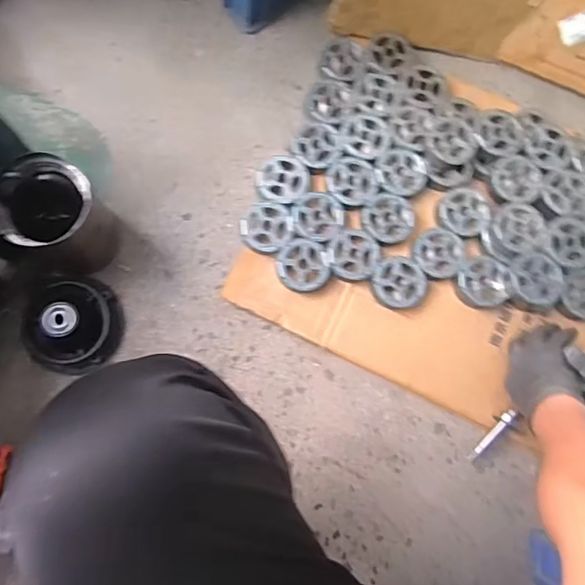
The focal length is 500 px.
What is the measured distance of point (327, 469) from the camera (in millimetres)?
743

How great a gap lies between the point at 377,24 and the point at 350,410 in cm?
63.0

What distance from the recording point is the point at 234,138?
0.82m

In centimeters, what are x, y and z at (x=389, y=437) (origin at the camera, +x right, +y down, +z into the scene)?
(14.7, 22.2, 77.0)

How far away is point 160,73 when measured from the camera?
0.83m

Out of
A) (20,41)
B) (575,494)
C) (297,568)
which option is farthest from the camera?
(20,41)

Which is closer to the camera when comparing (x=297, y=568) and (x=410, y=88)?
(x=297, y=568)

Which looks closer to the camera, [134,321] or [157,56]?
[134,321]

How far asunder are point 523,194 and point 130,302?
0.63 m

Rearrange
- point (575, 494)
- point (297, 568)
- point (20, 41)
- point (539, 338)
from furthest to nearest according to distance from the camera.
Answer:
point (20, 41)
point (539, 338)
point (575, 494)
point (297, 568)

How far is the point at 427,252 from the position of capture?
0.78 m

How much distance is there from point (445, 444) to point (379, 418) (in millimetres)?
108

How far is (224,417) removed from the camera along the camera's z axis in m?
0.29

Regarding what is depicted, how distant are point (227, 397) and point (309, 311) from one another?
1.508 ft

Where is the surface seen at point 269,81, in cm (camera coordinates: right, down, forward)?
(-4.2, -36.0, 85.1)

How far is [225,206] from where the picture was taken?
79.7 centimetres

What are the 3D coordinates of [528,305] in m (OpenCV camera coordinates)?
(0.356, 0.020, 0.780)

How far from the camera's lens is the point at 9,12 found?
0.81m

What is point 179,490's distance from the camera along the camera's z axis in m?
0.27

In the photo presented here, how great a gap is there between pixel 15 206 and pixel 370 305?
517 millimetres

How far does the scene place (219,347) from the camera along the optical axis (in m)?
0.76

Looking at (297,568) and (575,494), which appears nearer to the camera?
(297,568)

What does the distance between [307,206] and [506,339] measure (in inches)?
14.58
